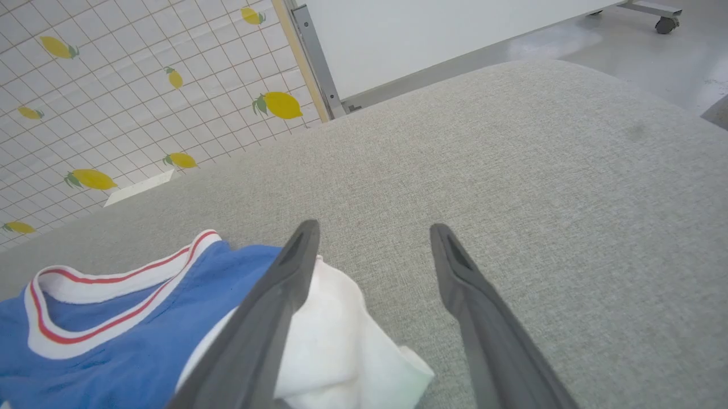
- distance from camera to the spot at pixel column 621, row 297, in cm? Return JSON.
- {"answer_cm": 13.0}
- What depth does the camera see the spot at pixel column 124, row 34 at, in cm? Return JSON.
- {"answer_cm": 57.6}
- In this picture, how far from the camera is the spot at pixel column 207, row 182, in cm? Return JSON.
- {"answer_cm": 28.5}
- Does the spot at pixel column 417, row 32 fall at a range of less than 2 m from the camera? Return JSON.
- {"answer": true}
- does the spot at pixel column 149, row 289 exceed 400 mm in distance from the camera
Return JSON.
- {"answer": false}
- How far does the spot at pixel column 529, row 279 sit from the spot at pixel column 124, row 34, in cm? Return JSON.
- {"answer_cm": 84.3}
